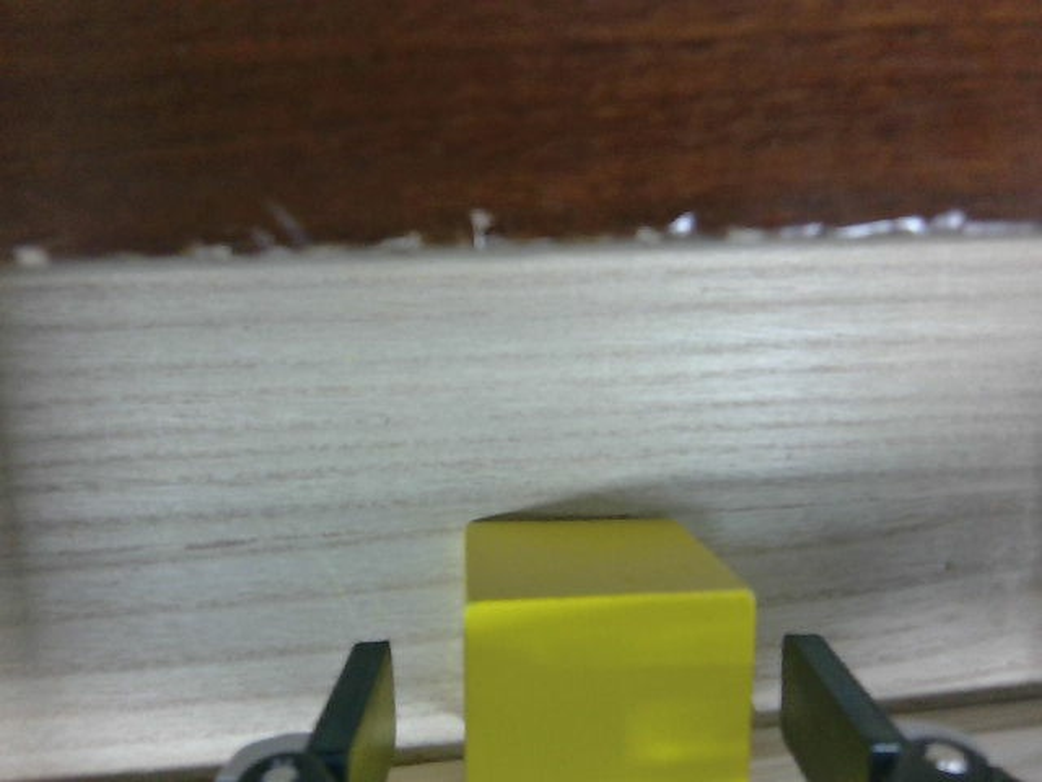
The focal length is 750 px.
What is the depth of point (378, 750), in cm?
13.3
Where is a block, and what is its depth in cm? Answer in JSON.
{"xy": [609, 644], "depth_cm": 13.0}
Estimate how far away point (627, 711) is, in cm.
13.1
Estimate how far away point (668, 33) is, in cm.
8.3
